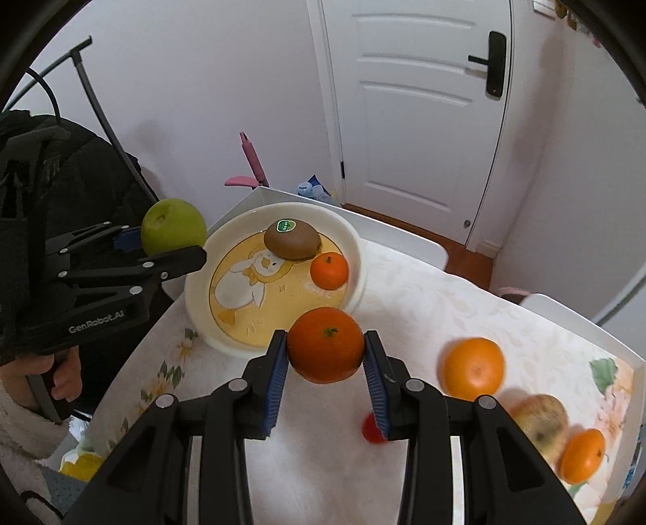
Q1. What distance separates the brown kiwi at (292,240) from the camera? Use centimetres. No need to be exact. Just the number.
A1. 26

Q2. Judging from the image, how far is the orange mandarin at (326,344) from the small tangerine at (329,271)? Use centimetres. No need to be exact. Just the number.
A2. 14

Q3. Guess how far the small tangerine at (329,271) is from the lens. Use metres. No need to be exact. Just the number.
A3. 0.24

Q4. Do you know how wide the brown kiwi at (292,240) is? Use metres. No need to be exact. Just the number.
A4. 0.05

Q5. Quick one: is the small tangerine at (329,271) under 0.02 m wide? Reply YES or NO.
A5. NO

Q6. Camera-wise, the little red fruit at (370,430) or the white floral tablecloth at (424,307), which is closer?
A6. little red fruit

